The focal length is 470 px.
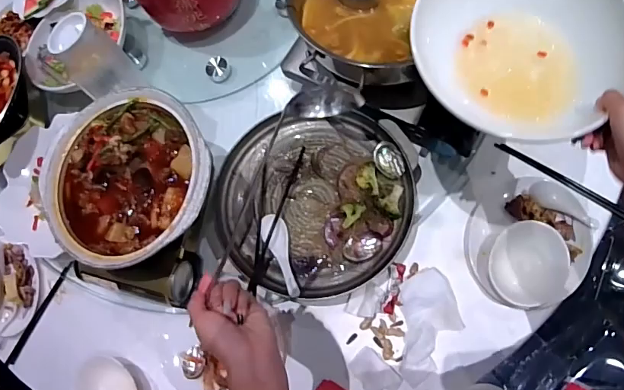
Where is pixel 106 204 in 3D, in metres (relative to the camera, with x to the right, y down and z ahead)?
(-0.289, 0.020, 0.616)

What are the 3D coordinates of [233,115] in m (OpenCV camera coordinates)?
(-0.142, -0.142, 0.830)

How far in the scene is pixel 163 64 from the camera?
2.863ft

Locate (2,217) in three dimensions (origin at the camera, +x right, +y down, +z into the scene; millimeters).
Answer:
(-592, 65, 759)

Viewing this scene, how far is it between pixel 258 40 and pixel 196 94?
0.526 feet

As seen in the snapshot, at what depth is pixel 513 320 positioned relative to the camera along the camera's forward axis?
2.110ft

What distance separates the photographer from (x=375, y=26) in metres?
0.67

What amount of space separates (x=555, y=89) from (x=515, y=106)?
53 millimetres

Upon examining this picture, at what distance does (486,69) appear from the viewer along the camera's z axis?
18.98 inches

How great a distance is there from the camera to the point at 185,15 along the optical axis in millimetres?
786

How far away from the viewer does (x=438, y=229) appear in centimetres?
71.0

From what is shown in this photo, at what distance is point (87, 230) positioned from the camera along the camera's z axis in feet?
1.99

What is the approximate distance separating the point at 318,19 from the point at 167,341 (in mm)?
568

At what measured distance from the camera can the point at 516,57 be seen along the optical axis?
0.48 meters

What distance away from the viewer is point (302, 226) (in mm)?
698
